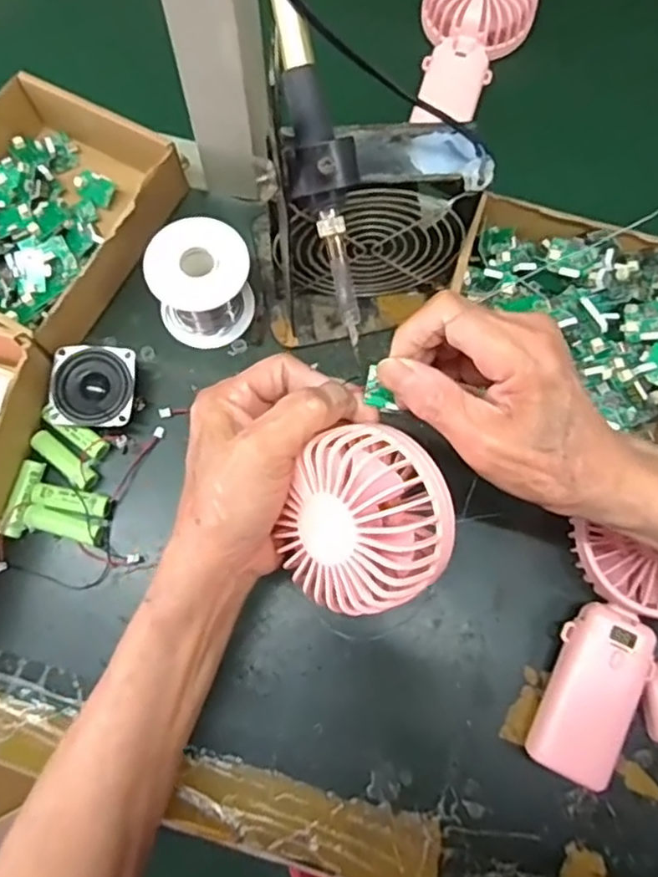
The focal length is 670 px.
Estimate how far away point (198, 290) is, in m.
0.41
